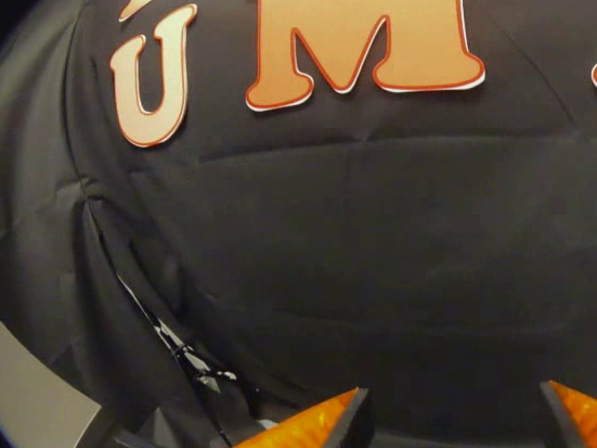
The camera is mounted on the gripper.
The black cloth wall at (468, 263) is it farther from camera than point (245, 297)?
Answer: No.
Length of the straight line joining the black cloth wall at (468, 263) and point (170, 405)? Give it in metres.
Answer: ~0.881 metres.
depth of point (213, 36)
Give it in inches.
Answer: ~23.4 inches.
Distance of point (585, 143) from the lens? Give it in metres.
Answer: ~0.372 metres.
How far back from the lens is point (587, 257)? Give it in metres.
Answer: ~0.423 metres.
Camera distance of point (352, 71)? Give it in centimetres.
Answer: ~50.3 centimetres.
